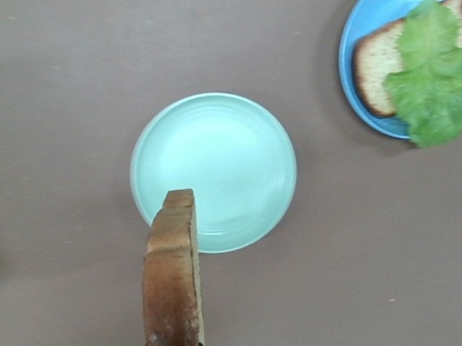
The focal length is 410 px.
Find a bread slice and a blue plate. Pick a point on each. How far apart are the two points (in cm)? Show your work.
Bread slice: at (376, 58), depth ≈ 47.8 cm
Blue plate: at (218, 145), depth ≈ 51.2 cm
Offset in the image plane ≈ 20.8 cm
Depth offset = 51.2 - 47.8 = 3.4 cm
Total distance = sqrt(offset in the image plane^2 + depth offset^2) = sqrt(20.8^2 + 3.4^2) = 21.1 cm
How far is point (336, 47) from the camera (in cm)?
49.2
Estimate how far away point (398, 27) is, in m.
0.470
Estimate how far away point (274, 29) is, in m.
0.483
